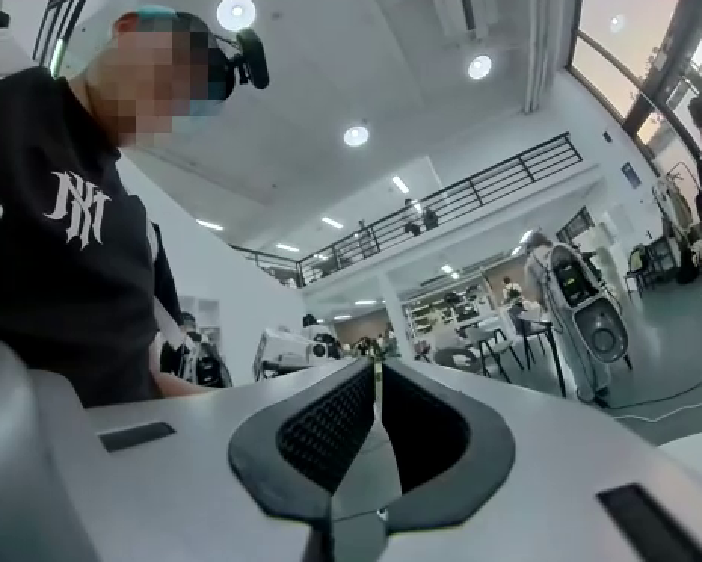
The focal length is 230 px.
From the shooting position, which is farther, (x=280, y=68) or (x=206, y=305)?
(x=280, y=68)

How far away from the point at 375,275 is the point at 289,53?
15.799ft

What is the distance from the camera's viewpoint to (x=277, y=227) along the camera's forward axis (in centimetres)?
720.1

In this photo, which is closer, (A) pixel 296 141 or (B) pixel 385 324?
(A) pixel 296 141

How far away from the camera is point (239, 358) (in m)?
2.629

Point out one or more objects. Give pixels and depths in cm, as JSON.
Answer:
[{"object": "balcony railing", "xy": [453, 197], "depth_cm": 446.2}, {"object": "white pod-shaped machine", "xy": [581, 296], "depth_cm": 106.9}]

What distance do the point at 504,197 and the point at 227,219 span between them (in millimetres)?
7387

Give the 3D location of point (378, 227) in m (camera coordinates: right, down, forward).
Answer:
(0.656, -1.305, 5.466)

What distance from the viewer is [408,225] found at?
489.0 cm

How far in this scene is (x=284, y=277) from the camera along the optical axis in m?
6.205

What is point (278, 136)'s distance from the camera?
14.580 feet

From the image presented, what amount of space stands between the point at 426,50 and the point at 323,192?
4.358 m

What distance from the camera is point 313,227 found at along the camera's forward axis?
271.76 inches

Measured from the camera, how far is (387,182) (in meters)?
5.543

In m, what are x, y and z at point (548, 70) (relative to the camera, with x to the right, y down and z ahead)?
(3.706, -3.933, 2.275)

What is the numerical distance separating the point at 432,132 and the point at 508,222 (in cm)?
295.6

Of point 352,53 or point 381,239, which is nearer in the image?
point 352,53

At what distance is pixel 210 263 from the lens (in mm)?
2645
